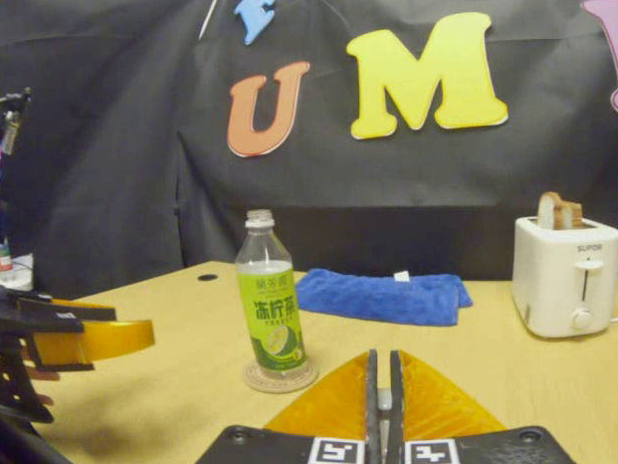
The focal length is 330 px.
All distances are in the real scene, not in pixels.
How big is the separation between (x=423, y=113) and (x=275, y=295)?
56.1 cm

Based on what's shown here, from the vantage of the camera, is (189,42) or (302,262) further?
(189,42)

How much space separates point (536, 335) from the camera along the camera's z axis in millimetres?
346

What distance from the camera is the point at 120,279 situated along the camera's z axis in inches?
39.82

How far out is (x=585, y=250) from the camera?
0.946ft

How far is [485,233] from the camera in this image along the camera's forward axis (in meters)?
0.596

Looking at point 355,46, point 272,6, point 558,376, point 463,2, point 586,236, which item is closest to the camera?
point 558,376

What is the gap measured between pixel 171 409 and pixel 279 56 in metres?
1.051

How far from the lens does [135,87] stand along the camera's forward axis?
1032 mm

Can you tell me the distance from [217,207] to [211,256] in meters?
0.203

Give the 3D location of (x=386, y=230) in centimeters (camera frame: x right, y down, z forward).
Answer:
(17.7, -0.5, 73.4)

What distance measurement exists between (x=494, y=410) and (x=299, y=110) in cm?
87.6

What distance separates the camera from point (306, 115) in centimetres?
84.1

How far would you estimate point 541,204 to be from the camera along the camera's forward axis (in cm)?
44.8

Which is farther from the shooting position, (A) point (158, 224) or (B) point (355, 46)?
(A) point (158, 224)

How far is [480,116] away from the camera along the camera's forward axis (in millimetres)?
558

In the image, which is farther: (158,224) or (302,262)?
(158,224)

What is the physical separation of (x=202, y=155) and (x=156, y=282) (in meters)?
0.533

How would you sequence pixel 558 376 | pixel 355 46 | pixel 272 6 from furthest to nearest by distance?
1. pixel 272 6
2. pixel 355 46
3. pixel 558 376

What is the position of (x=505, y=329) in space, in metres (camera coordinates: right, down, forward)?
(0.273, 0.160, 0.387)

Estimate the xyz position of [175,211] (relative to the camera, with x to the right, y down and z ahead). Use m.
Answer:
(-0.521, -0.089, 1.190)

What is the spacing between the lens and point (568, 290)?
0.999 ft

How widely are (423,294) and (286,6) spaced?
113.0cm
